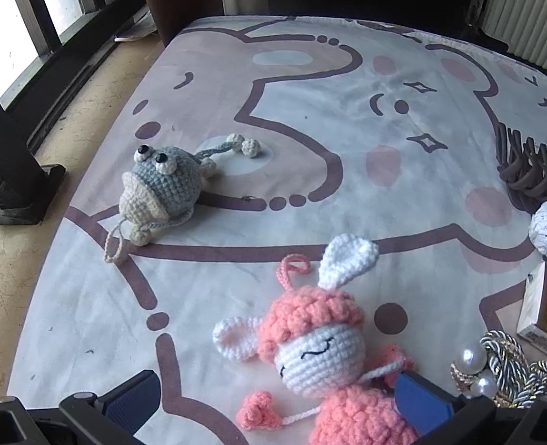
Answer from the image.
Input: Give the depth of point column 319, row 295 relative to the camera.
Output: 0.16m
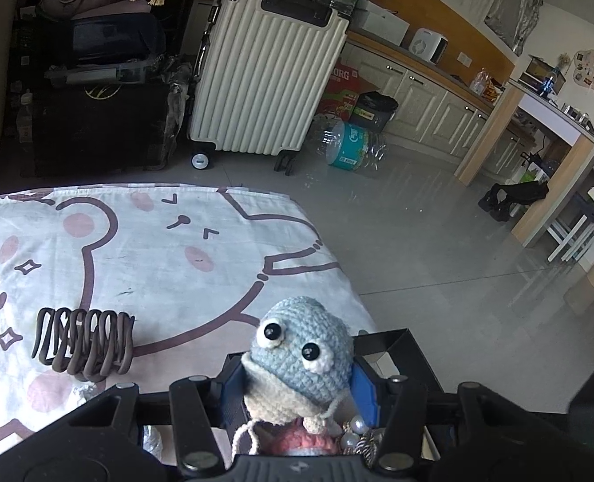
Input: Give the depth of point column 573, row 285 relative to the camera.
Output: 1.49m
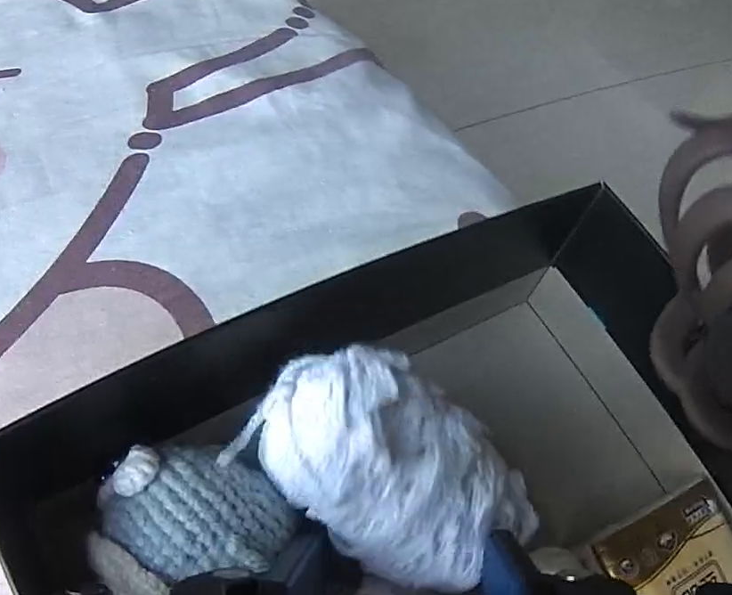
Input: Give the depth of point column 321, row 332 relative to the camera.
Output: 0.18m
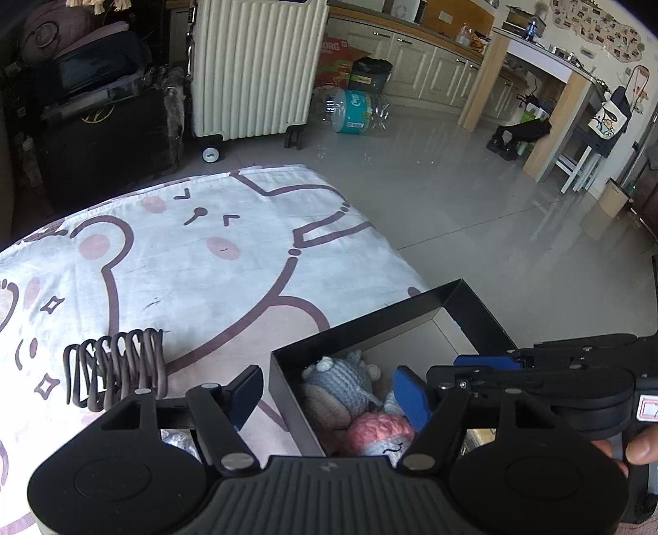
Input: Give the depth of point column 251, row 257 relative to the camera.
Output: 0.34m
